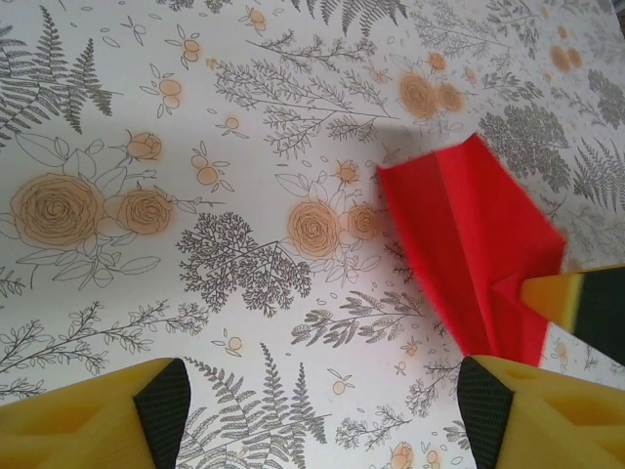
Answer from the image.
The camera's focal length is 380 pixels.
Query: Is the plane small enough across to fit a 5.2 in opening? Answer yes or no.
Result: yes
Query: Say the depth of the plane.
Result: 9.3 in
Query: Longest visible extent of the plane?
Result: 5.5 in
